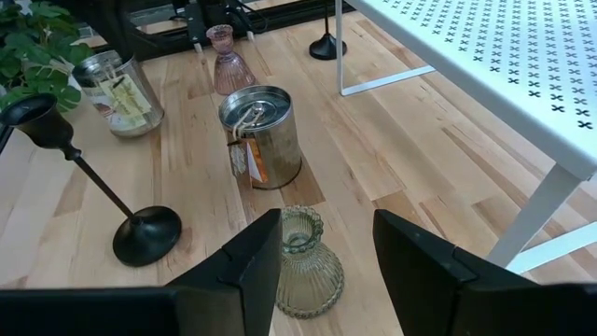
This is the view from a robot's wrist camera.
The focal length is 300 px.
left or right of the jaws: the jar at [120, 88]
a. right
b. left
b
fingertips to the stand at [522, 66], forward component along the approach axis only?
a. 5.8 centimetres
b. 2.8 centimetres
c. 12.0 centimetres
c
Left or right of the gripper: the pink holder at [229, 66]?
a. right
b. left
b
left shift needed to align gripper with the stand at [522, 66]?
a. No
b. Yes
a
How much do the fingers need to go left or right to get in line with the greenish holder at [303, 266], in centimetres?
1.1 centimetres to the left
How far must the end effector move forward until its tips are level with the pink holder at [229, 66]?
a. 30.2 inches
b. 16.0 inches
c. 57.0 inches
b
